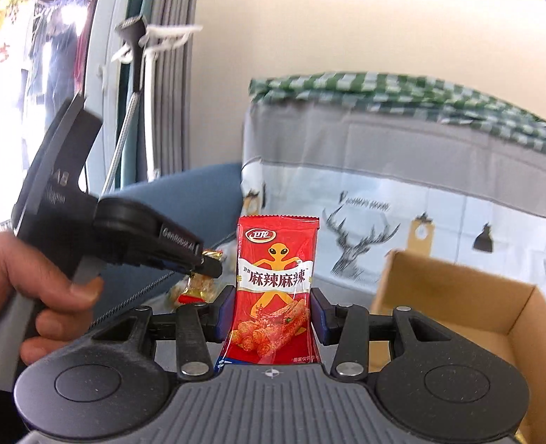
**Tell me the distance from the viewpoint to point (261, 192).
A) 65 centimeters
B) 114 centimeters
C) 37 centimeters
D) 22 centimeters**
A

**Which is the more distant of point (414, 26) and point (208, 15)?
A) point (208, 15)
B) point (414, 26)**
A

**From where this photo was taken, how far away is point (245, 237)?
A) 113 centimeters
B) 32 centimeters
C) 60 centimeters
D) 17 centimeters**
D

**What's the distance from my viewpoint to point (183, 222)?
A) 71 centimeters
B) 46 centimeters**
B

